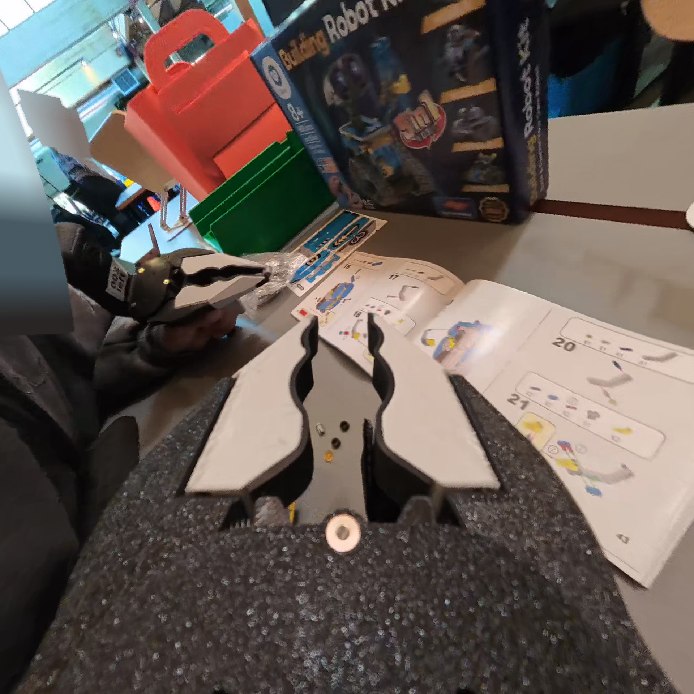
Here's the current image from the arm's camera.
the spot at pixel (61, 474) or the spot at pixel (546, 45) nearer to camera Answer: the spot at pixel (546, 45)
Which lies at a shorter distance from the camera: the spot at pixel (41, 349) or the spot at pixel (38, 523)? Answer: the spot at pixel (38, 523)
Could you estimate how far the spot at pixel (468, 386) is from the camera? I need it in centimeters. Answer: approx. 9.0 cm
I'd like the distance from the camera to the spot at pixel (59, 474). I need it in centimeters. Answer: approx. 32.8 cm
More than 60 cm between the camera and the spot at pixel (137, 166)? Write 1 for yes and 0 for no. Answer: 1
Between the spot at pixel (468, 386) and the spot at pixel (137, 166), what's the distance? I need it in centimeters. Answer: approx. 132.5 cm
